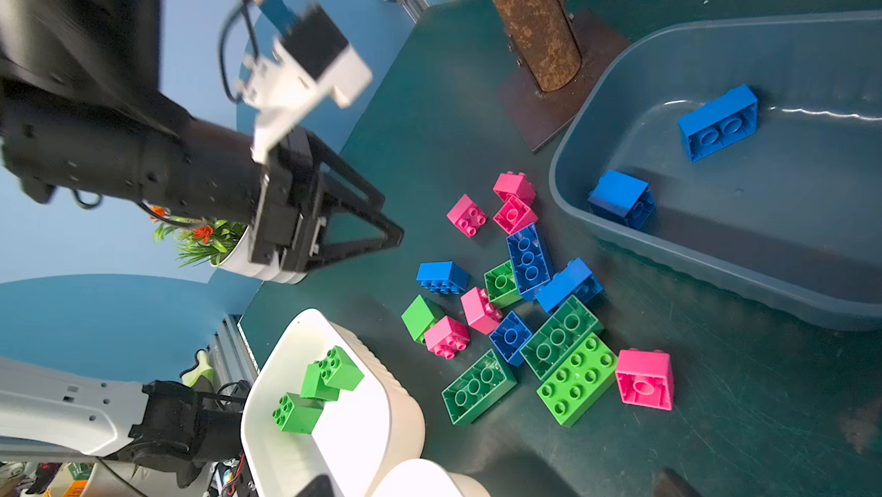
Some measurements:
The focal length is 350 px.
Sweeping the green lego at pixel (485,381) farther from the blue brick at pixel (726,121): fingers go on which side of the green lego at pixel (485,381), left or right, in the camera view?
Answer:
Right.
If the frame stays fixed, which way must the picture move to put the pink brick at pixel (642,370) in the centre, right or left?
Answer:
Left.
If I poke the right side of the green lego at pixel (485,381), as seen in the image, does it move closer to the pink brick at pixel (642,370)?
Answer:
No.
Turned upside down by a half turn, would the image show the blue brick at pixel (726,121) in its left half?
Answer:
Yes.
